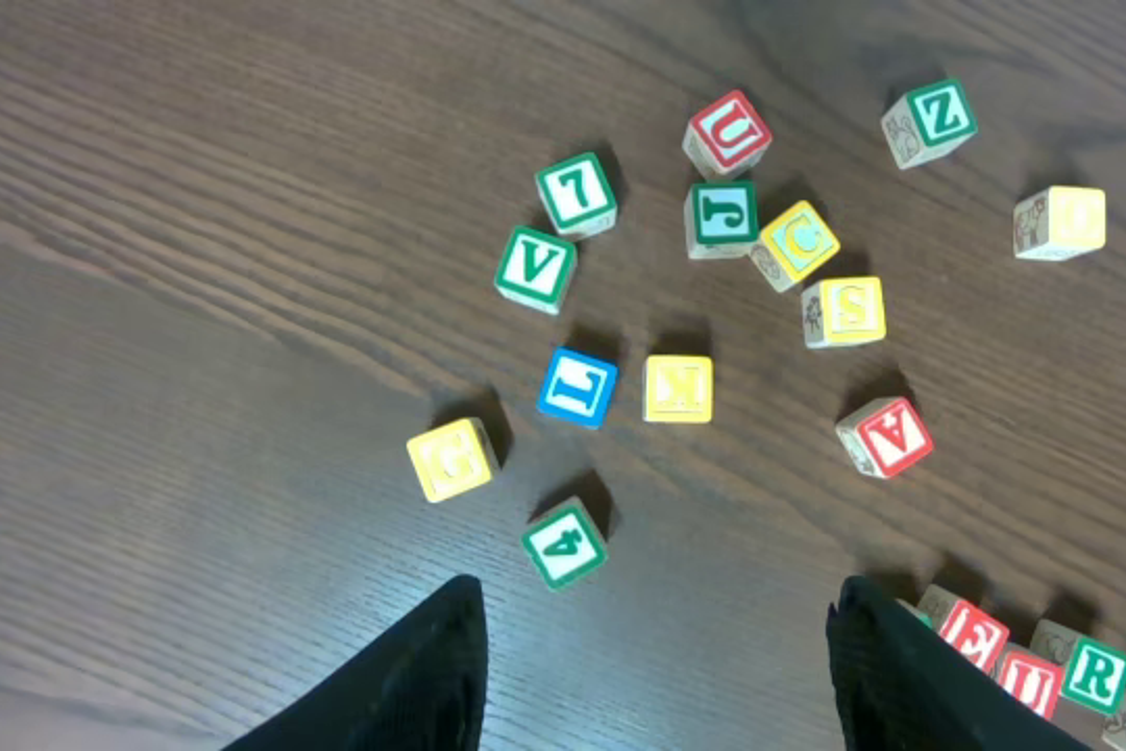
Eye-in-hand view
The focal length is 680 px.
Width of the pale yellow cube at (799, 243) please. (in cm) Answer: 4
